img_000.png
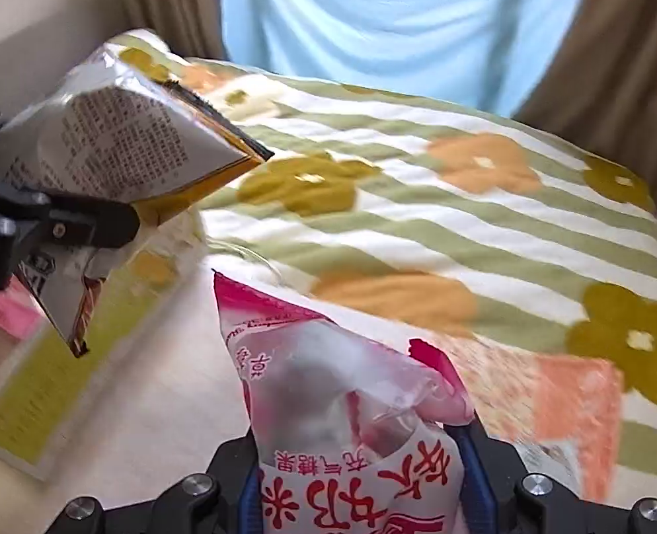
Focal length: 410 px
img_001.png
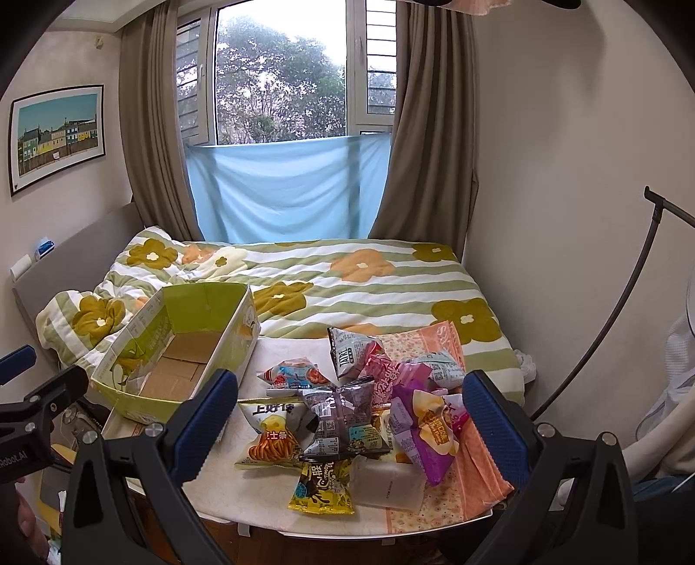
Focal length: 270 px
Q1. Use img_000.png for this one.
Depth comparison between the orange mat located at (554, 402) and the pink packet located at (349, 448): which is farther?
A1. The orange mat

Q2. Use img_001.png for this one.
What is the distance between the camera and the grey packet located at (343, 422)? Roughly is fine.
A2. 29 cm

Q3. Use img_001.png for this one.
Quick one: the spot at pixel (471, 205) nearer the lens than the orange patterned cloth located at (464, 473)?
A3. No

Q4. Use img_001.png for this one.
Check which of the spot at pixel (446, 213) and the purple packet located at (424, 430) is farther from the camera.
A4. The spot at pixel (446, 213)

